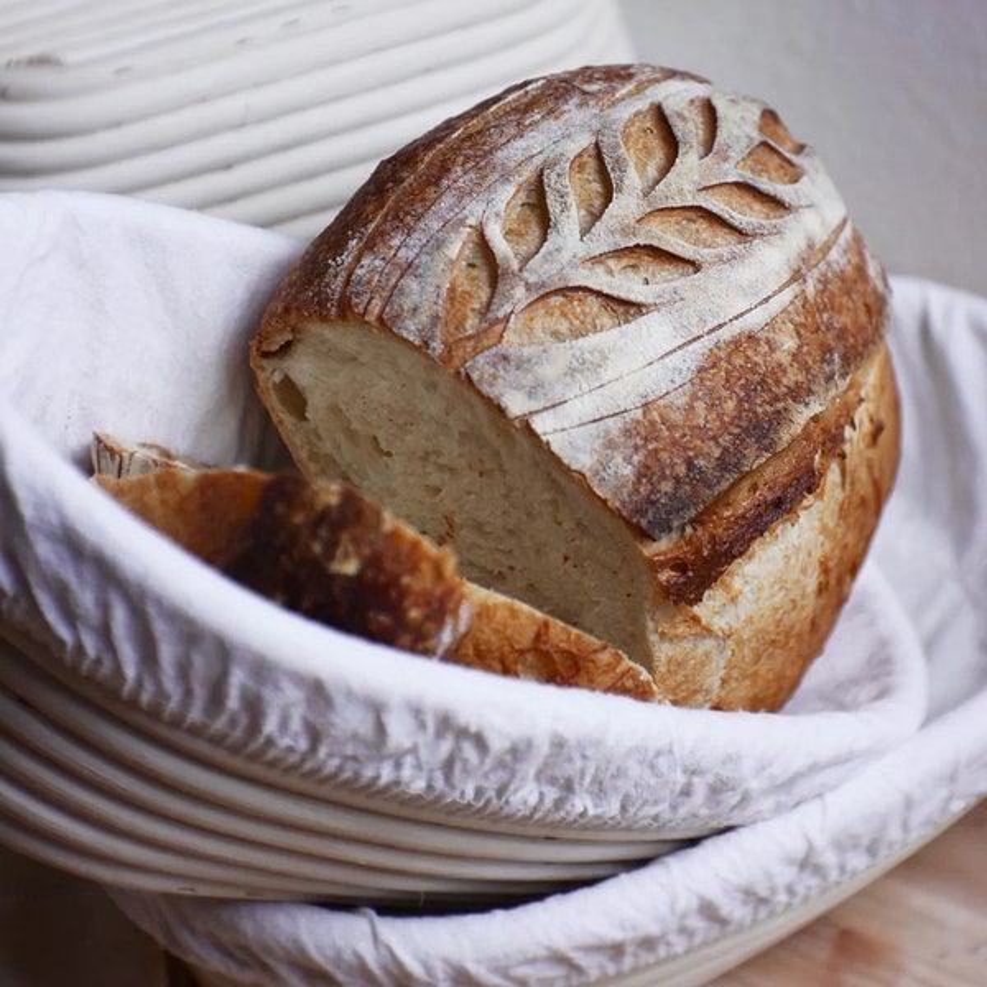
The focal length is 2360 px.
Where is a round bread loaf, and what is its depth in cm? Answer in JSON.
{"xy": [607, 370], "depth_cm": 57.9}
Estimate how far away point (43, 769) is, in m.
0.505
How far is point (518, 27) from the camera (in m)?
0.735
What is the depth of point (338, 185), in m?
0.705
